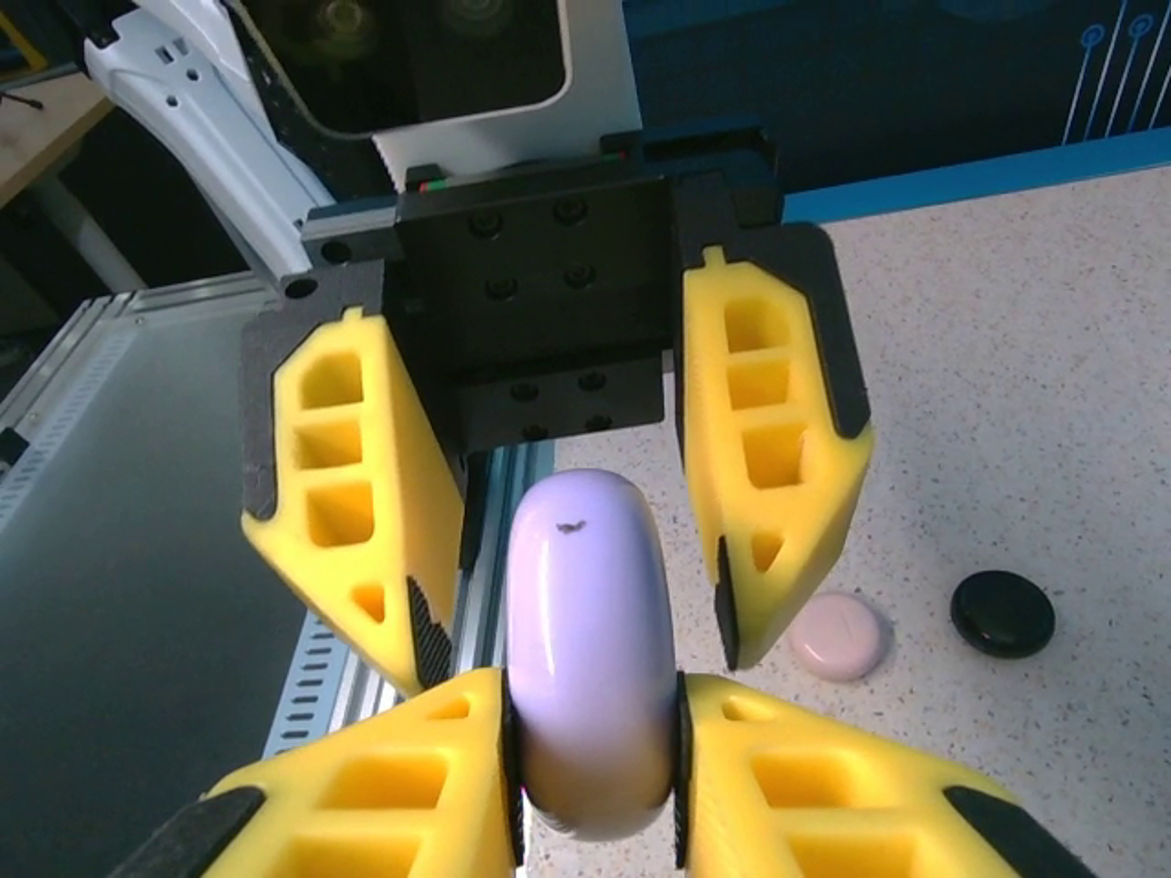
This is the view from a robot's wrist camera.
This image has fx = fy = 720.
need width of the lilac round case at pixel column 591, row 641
Probably around 1.9 cm.
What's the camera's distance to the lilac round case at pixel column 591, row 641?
Looks like 7.9 cm.
